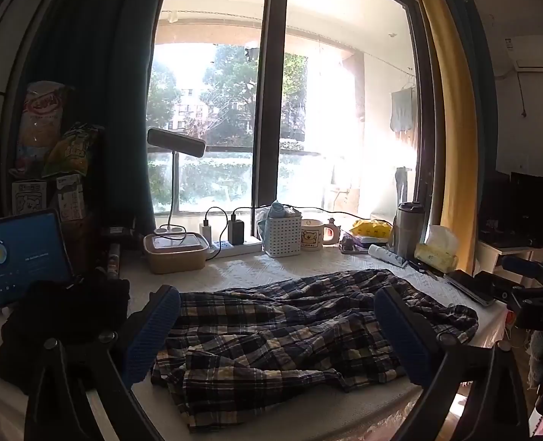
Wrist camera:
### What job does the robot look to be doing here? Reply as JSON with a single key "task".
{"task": "handling or folding a garment on a table"}

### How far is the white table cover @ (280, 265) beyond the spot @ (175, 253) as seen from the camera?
99 mm

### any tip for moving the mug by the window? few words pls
Grip the handle, keep it upright

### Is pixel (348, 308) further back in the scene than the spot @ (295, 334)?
yes

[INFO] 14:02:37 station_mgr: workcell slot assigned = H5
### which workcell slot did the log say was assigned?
The assigned workcell slot is H5.

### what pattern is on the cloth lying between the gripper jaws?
It has a dark plaid pattern with lighter crossing lines.

